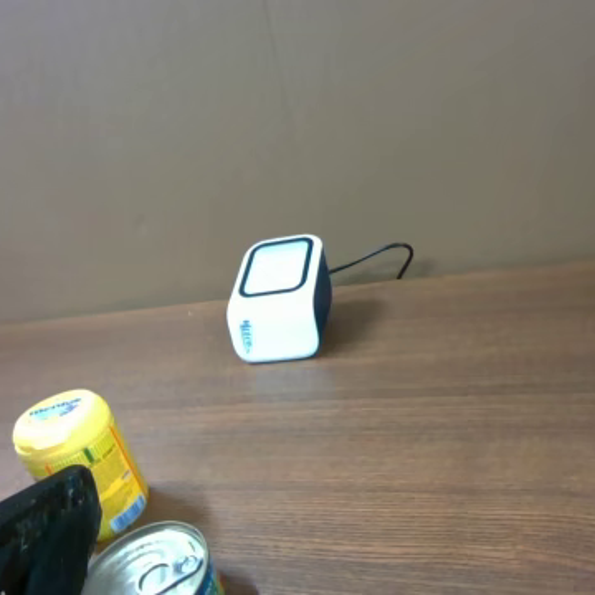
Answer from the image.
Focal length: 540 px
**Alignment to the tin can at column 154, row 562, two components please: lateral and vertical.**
0.113 m to the left, 0.185 m down

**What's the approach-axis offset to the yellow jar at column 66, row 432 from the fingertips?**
0.193 m

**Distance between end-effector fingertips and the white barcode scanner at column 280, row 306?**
0.424 m

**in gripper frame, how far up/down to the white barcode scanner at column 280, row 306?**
0.151 m down

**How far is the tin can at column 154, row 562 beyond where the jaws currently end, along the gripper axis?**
0.134 m

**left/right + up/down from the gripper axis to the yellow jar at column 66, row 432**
0.182 m to the left, 0.144 m down

